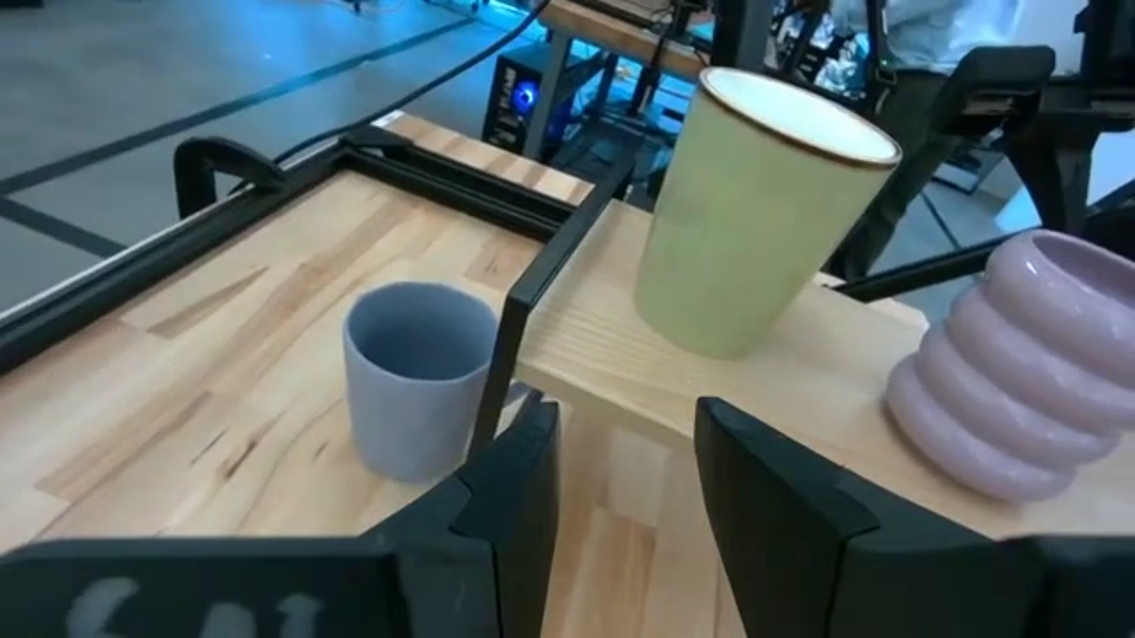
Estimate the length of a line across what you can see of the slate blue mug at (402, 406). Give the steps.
Real size: about 12.0 cm
Opposite edges: (388, 475), (430, 283)
Size in the image = sqrt((430 - 388)^2 + (475 - 283)^2) = 197 px
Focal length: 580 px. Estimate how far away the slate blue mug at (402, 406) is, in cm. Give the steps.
Distance = focal length * real size / size in the image = 580 * 12.0 / 197 = 35.3 cm
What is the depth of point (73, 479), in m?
0.30
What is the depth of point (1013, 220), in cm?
376.4
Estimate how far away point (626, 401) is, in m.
0.25
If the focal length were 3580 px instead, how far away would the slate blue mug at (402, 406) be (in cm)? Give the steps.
Distance = focal length * real size / size in the image = 3580 * 12.0 / 197 = 218.1 cm
